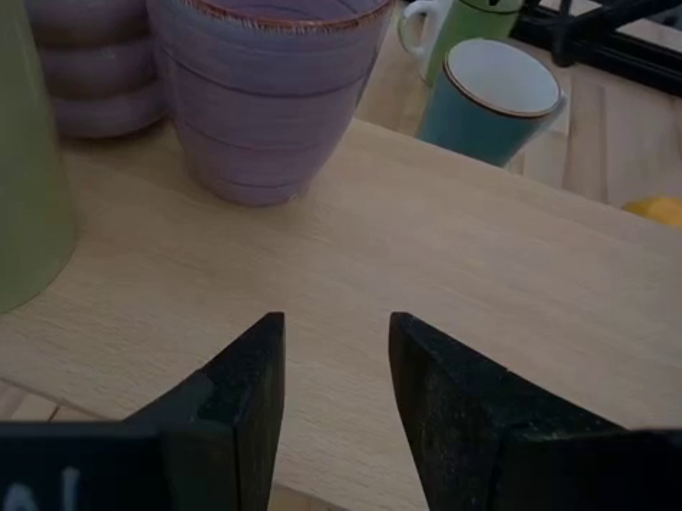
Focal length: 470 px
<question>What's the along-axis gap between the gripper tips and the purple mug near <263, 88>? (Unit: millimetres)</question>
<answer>It's 66 mm.</answer>
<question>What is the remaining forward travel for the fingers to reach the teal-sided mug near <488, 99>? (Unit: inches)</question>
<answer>Close to 11.1 in.</answer>
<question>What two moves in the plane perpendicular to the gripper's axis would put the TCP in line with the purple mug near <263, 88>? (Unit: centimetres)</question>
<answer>It's 2.3 cm to the left and 5.6 cm up.</answer>
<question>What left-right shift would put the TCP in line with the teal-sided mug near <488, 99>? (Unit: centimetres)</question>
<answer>Approximately 13.3 cm to the right.</answer>
